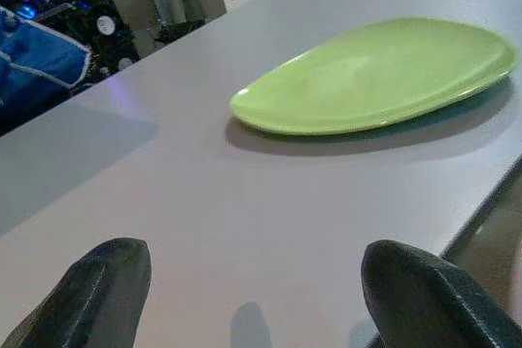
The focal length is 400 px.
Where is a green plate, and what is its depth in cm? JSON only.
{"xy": [380, 71], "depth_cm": 34.8}
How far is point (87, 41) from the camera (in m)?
1.05
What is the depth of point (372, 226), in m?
0.21
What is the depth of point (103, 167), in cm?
40.2
